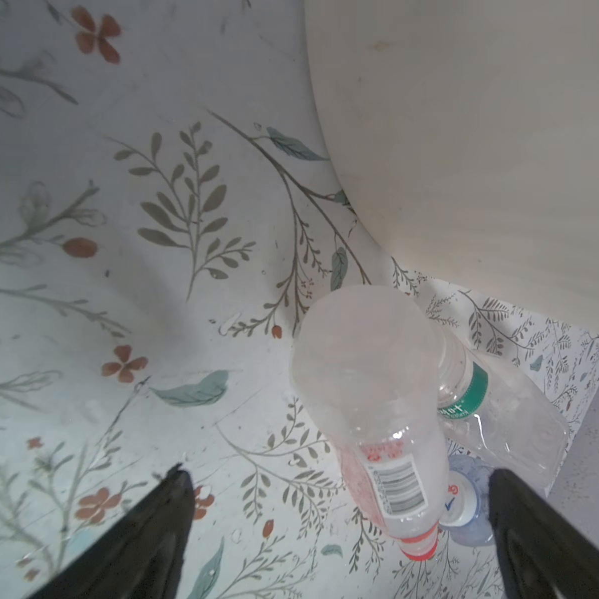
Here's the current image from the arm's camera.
Hey, is the green label within 90 millimetres of your fingertips right now?
No.
